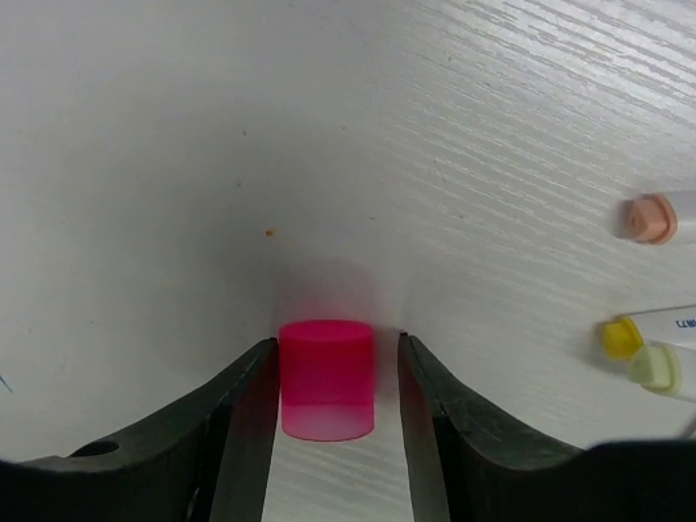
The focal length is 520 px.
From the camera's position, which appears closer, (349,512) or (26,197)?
(26,197)

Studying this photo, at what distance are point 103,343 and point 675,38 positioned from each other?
17.4cm

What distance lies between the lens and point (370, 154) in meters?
0.14

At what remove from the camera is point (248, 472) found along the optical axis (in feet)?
0.33

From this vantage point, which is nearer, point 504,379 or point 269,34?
point 269,34

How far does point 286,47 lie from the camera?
130mm

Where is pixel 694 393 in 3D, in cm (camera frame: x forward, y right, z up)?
(12.4, 8.5, -3.3)

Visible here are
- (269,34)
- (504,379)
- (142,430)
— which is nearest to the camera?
(142,430)

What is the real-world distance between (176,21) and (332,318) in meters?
0.09

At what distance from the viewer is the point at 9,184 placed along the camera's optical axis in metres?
0.14

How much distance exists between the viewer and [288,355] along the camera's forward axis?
0.469 feet

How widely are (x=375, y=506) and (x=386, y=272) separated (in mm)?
80

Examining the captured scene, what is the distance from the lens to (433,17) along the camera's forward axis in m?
0.13

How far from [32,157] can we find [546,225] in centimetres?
14.0

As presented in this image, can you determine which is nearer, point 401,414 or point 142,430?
point 142,430

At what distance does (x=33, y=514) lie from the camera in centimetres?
4.1

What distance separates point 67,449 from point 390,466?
0.344 feet

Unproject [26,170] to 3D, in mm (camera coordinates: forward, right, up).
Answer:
(143, -87, 25)

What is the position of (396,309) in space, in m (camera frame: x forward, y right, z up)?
(0.147, 0.014, -0.014)

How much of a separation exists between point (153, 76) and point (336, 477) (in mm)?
129

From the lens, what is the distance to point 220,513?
0.264 feet

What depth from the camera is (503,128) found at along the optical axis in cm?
13.2

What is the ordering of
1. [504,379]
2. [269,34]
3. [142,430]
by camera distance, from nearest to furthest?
[142,430] → [269,34] → [504,379]
